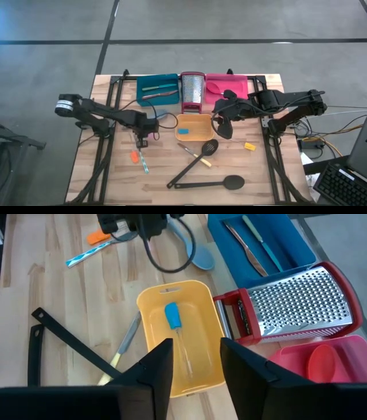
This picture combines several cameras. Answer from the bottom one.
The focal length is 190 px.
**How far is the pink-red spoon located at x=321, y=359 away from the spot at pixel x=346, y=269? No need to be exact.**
171 centimetres

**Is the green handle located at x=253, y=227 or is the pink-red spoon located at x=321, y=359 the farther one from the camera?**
the green handle

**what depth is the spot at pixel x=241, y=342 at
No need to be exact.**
35 centimetres

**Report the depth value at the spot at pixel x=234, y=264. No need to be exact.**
45 centimetres

